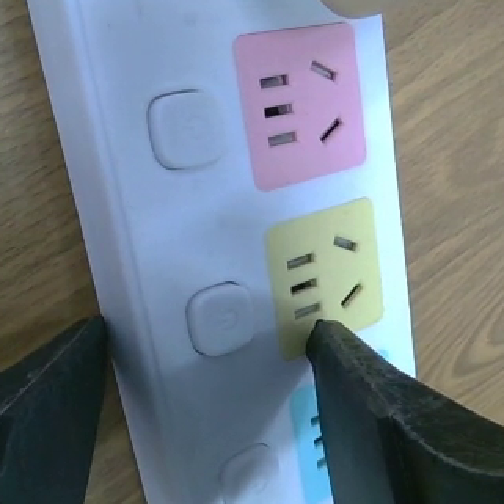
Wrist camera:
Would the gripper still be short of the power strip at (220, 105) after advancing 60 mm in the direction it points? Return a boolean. false
